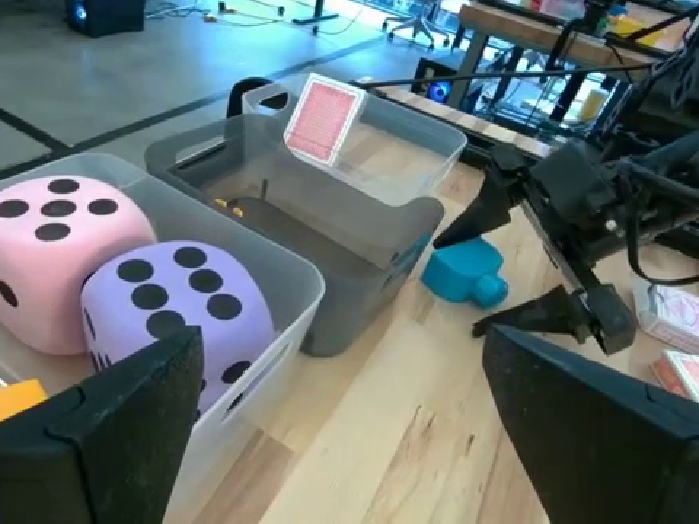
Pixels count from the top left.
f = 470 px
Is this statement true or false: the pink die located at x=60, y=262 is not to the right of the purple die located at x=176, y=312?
True

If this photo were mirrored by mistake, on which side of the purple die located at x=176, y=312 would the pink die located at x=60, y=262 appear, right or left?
Right

